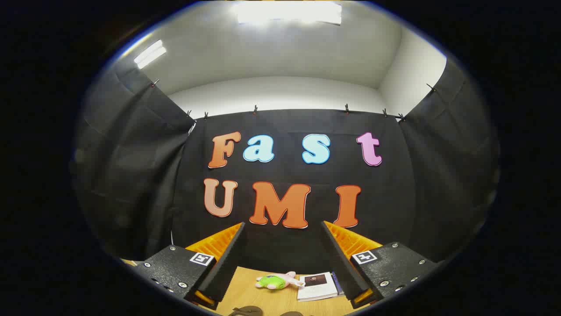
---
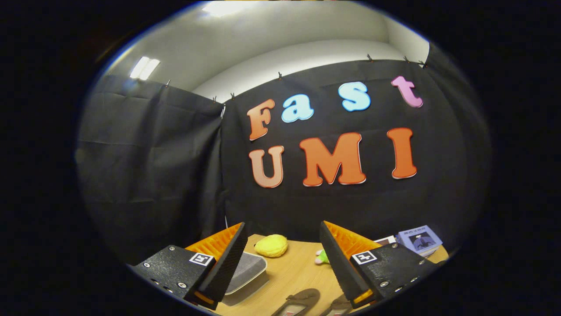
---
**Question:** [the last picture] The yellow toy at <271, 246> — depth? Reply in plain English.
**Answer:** About 0.57 m.

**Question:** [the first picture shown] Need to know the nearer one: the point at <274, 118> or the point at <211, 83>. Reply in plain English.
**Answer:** the point at <274, 118>

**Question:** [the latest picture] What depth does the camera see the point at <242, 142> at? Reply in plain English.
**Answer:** Its depth is about 1.19 m.

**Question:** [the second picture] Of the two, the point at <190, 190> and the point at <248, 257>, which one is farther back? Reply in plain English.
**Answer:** That would be the point at <190, 190>.

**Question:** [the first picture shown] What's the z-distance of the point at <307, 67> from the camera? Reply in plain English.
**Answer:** Close to 1.93 m.

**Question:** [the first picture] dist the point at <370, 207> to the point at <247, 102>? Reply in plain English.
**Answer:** 2.17 m

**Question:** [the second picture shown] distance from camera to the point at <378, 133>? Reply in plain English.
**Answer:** 0.67 m from the camera.

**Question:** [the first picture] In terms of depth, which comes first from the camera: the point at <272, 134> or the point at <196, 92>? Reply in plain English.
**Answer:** The point at <272, 134>, it seems.

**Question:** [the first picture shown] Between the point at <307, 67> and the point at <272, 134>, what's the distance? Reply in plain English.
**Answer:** Best guess: 1.93 m.

